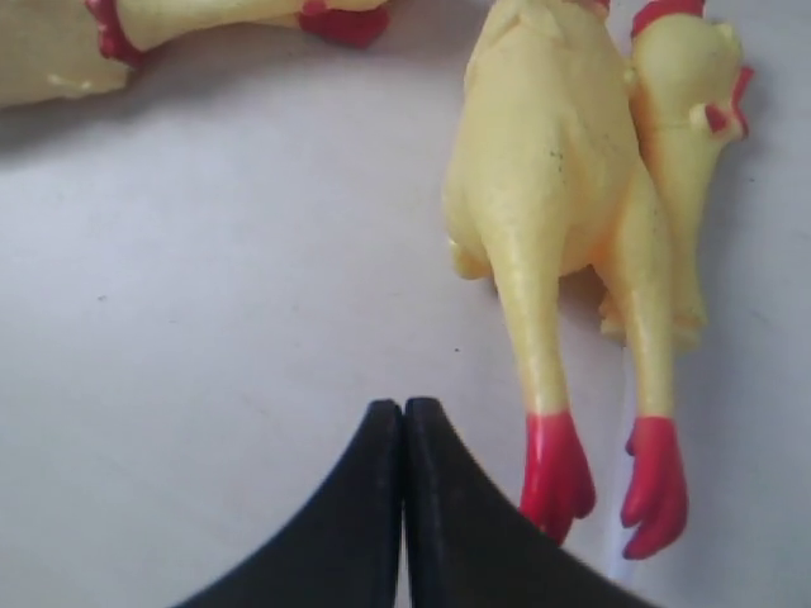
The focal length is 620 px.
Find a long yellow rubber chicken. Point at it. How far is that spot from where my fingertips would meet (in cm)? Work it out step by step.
Where the fingertips would meet: pixel (400, 443), depth ≈ 12.0 cm
Long yellow rubber chicken: pixel (553, 196), depth ≈ 21.0 cm
Forward = object depth − fingertip depth = 21.0 − 12.0 = 9.0 cm
Right of the fingertips ≈ 5.1 cm
Down from the fingertips ≈ -5.9 cm
Total distance = √(forward² + right² + down²) = √(9.0² + 5.1² + (-5.9)²) = 11.9 cm
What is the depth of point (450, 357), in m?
0.29
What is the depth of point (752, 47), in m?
0.30
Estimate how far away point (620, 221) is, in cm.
23.7
